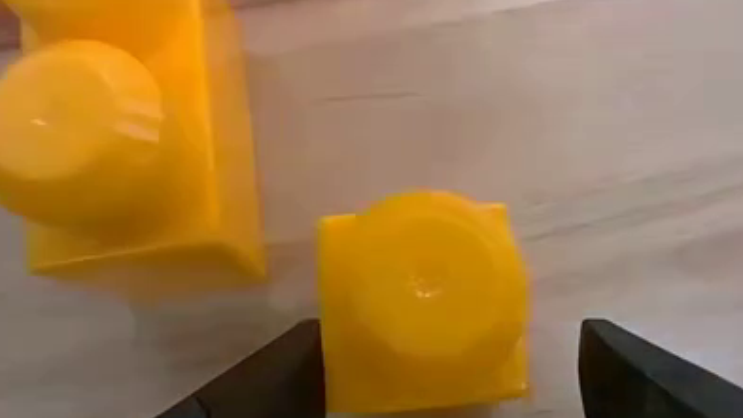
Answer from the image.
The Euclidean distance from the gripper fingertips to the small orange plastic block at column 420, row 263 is 28 mm.
